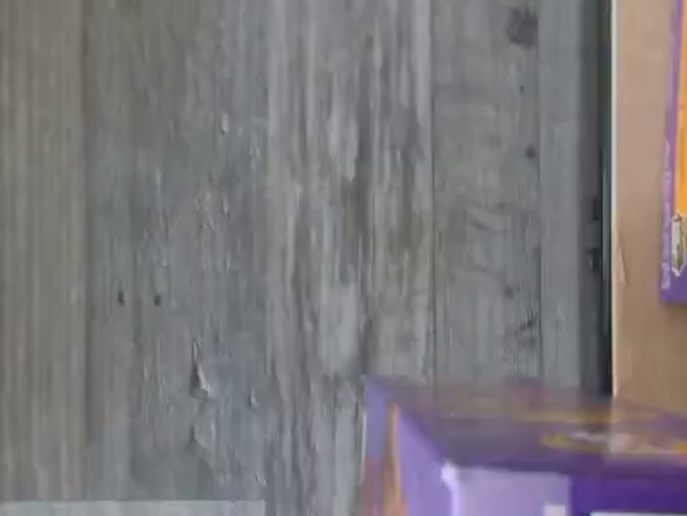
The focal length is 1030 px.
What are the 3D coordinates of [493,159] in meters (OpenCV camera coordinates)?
(0.067, -0.044, 0.463)

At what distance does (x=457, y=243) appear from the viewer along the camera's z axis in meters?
0.461

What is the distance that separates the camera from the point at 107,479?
455 mm

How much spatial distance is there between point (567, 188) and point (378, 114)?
0.090m

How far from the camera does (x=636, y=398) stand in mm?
390

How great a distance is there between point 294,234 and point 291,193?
1.9 centimetres

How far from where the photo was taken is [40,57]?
0.467 m

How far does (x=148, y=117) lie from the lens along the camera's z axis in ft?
1.525

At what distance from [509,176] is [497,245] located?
0.102 ft

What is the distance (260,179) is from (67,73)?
0.099 meters

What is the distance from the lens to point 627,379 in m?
0.391

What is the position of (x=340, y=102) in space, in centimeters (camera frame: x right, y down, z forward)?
(-0.1, -6.9, 46.4)

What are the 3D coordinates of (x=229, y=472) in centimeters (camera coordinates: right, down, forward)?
(-5.0, 9.4, 45.5)

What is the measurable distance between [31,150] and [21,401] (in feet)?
0.367

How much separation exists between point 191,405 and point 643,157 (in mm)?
217

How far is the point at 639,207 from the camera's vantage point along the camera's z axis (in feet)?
1.294

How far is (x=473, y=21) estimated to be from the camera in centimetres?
46.7

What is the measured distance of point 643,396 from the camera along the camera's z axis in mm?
390
